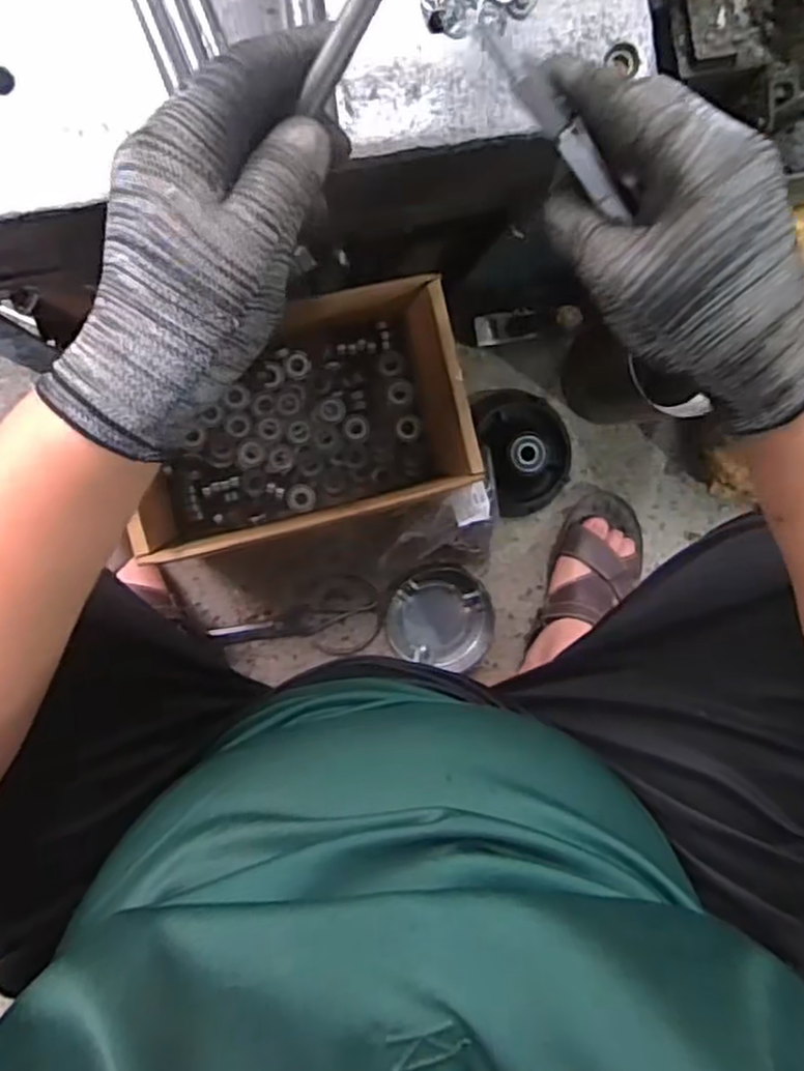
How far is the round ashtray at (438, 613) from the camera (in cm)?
85.7
